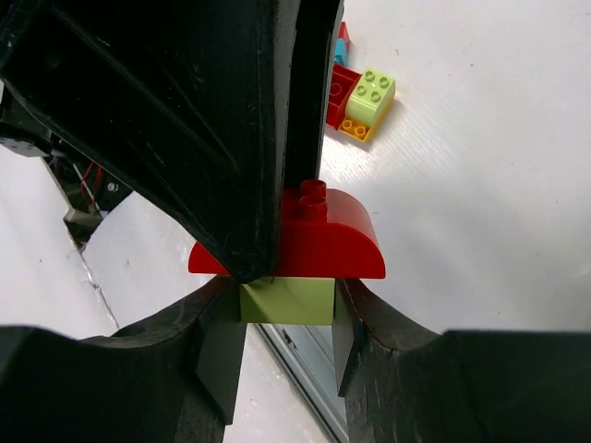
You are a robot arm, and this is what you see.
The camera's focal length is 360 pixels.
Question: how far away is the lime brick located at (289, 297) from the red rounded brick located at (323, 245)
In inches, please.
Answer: 0.9 in

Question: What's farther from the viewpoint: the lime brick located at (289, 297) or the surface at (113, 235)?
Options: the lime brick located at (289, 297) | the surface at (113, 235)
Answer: the surface at (113, 235)

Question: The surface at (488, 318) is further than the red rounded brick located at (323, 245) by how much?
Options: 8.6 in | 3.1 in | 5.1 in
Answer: 8.6 in

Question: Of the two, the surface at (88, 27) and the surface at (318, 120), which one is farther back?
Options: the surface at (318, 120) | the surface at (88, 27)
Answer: the surface at (318, 120)

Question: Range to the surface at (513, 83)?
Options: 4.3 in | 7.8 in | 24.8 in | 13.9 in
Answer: 13.9 in

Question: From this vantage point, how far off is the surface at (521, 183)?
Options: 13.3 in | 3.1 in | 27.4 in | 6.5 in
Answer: 13.3 in

